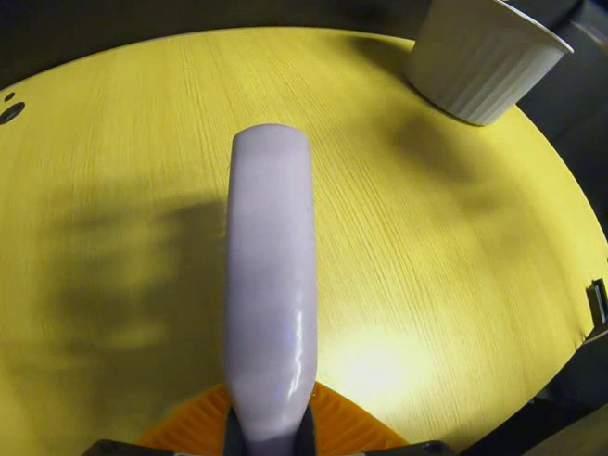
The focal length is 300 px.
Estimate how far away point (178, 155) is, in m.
0.218
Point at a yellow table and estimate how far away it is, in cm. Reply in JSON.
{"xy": [63, 280], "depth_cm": 17.7}
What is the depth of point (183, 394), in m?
0.165
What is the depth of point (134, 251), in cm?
19.1
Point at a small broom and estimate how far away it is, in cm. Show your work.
Pixel: (270, 271)
Edge pixels: (224, 350), (316, 350)
Apparent span = 316 − 224 = 92 px
Actual span ≈ 3.2 cm
Distance from the camera = focal length × actual span ÷ apparent span = 300 × 3.2 ÷ 92 = 10.4 cm
